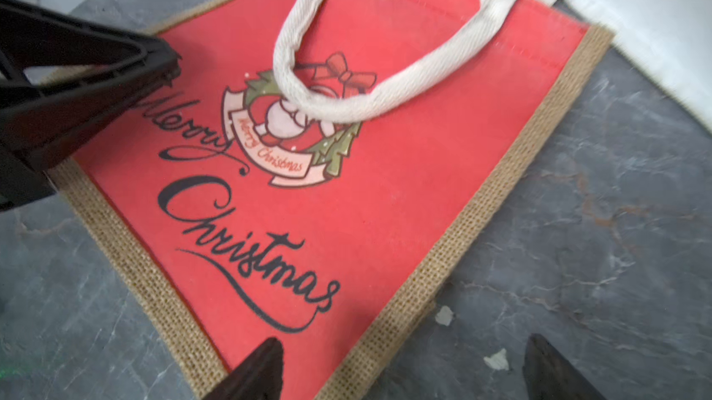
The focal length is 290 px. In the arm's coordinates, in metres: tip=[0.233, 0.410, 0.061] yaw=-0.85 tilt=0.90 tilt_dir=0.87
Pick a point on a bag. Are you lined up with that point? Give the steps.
Bag: pixel (289, 219)
Going straight down, the gripper lands at: (418, 348)
Error right in the image ~ -0.071 m
Error up in the image ~ 0.061 m
Image right, in the arm's axes = (cos(yaw), sin(yaw)) = (cos(-0.85), sin(-0.85)) = (0.660, -0.751)
Image up, in the arm's axes = (-sin(yaw), cos(yaw)) = (0.751, 0.660)
Move = error right * image right + error up * image up = -0.071 * (0.660, -0.751) + 0.061 * (0.751, 0.660) = (-0.001, 0.094) m
New position = tip + move = (0.233, 0.410) + (-0.001, 0.094) = (0.232, 0.504) m
Distance to move = sqrt((-0.001)**2 + 0.094**2) = 0.094 m
Lined up (within 0.02 m)? 0.094 >= 0.02, so no
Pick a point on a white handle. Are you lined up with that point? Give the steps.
White handle: pixel (411, 82)
Going straight down, the gripper lands at: (418, 348)
Error right in the image ~ 0.001 m
Error up in the image ~ 0.131 m
Image right, in the arm's axes = (cos(yaw), sin(yaw)) = (cos(-0.85), sin(-0.85)) = (0.660, -0.751)
Image up, in the arm's axes = (-sin(yaw), cos(yaw)) = (0.751, 0.660)
Move = error right * image right + error up * image up = 0.001 * (0.660, -0.751) + 0.131 * (0.751, 0.660) = (0.099, 0.086) m
New position = tip + move = (0.233, 0.410) + (0.099, 0.086) = (0.332, 0.496) m
Distance to move = sqrt(0.099**2 + 0.086**2) = 0.131 m
Lined up (within 0.02 m)? 0.131 >= 0.02, so no
